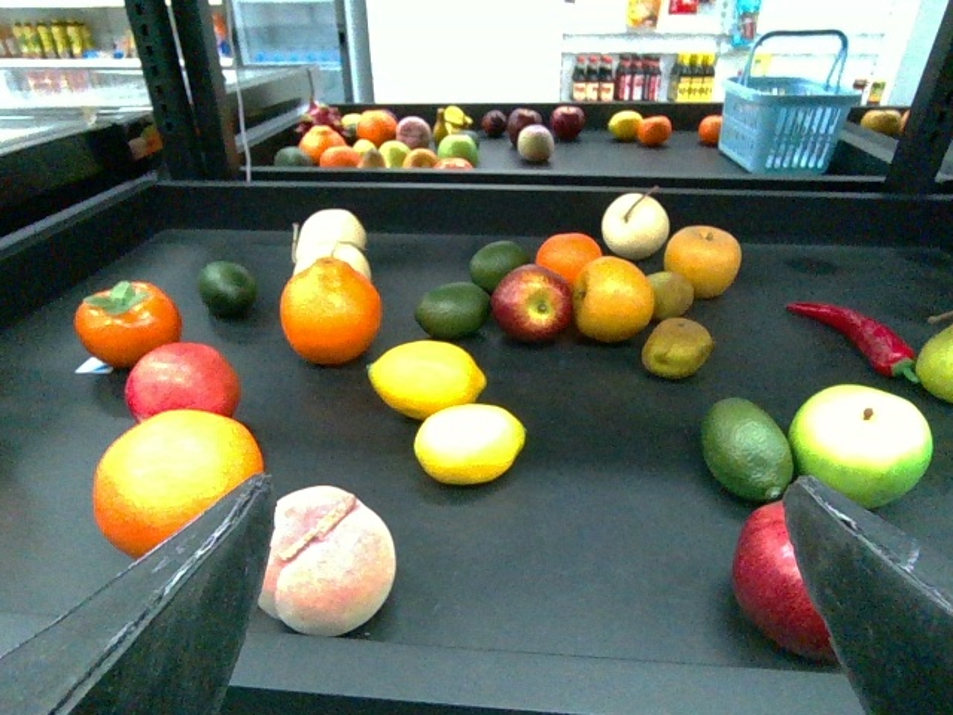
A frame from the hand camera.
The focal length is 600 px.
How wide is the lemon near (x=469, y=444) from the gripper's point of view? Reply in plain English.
To grasp the lemon near (x=469, y=444), the gripper must open about 8.6 cm.

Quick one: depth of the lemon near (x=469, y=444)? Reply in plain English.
The estimated depth of the lemon near (x=469, y=444) from the camera is 43.7 cm.

